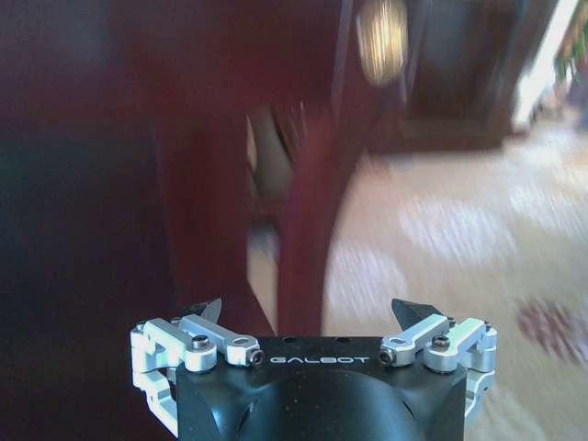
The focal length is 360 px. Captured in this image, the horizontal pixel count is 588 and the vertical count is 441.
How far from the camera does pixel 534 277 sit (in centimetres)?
130.2

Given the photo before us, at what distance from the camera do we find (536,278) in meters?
1.302

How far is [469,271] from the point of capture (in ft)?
4.331
